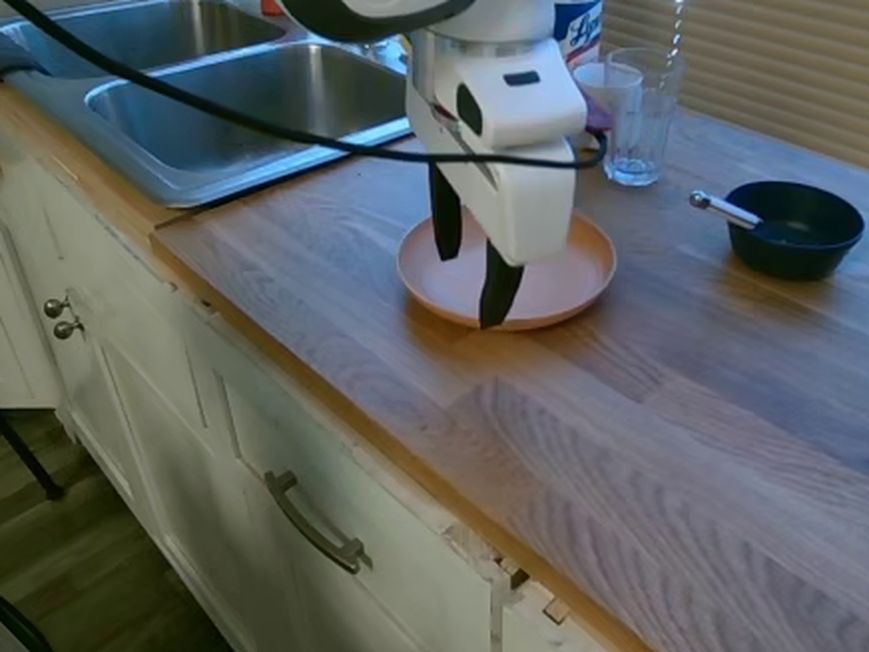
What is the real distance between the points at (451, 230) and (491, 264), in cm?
10.2
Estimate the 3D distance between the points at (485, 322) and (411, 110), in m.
0.171
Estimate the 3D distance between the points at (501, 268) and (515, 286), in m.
0.027
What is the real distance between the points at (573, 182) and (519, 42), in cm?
8.6
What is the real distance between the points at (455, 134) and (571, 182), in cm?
10.3
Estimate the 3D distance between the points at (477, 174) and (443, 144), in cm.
6.0
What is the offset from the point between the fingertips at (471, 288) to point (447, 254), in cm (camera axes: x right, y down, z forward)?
-2.0, -2.6, 2.4
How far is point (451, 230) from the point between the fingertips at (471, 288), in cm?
4.9
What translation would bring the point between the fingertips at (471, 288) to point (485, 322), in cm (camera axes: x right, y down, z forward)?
1.2, 2.2, -4.4
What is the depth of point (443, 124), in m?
0.540
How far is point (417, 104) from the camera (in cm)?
58.4
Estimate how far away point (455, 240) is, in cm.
63.0
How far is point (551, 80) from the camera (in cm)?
45.5
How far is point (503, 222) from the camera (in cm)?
47.4
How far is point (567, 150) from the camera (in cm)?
45.6
